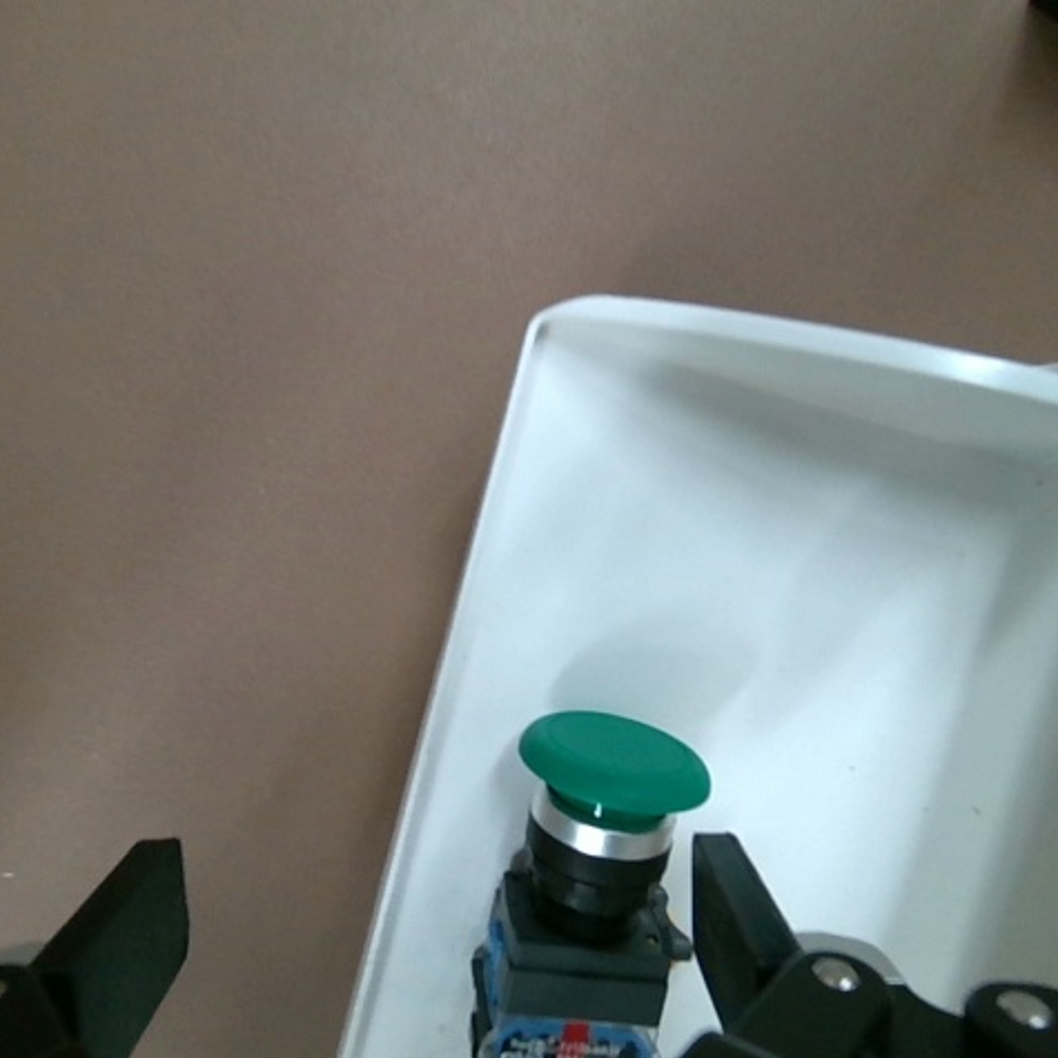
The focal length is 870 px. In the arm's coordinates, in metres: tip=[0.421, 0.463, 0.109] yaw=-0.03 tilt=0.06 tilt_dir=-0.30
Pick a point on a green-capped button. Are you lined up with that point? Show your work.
Green-capped button: at (620, 774)
Spot straight below the gripper: (438, 802)
Error right in the image ≈ 0.035 m
Error up in the image ≈ 0.015 m
Image right, in the arm's axes = (cos(yaw), sin(yaw)) = (cos(-0.03), sin(-0.03)) = (1.000, -0.030)
Image up, in the arm's axes = (-sin(yaw), cos(yaw)) = (0.030, 1.000)
Move = error right × image right + error up × image up = 0.035 × (1.000, -0.030) + 0.015 × (0.030, 1.000) = (0.035, 0.014) m
Target = tip + move = (0.421, 0.463) + (0.035, 0.014) = (0.456, 0.477) m
Length of the move = √(0.035² + 0.014²) = 0.038 m
Lined up (within 0.02 m)? 0.038 ≥ 0.02, so no
